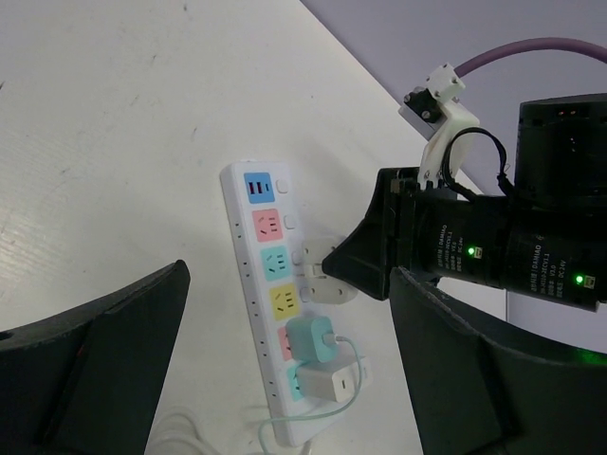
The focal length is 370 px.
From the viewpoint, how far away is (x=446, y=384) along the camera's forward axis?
0.300 feet

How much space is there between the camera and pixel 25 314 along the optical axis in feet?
0.912

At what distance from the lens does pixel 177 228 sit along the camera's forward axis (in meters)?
0.368

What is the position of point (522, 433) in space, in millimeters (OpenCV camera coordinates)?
(38, 35, 63)

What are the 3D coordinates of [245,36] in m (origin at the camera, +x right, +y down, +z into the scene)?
(-0.073, -0.249, 0.475)

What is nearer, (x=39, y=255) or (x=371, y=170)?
(x=39, y=255)

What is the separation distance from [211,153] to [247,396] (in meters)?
0.261

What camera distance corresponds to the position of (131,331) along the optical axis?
0.332ft

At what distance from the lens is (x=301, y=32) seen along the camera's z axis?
0.547 m

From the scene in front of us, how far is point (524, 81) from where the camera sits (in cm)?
58.3

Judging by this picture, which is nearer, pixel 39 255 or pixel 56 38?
pixel 39 255

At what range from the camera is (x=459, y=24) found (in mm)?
534

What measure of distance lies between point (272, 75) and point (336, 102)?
0.118 m

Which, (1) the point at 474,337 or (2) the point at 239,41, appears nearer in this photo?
(1) the point at 474,337

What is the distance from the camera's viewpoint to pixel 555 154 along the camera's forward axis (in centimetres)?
18.8

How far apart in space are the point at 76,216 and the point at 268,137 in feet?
0.784

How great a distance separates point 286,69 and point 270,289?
311 mm
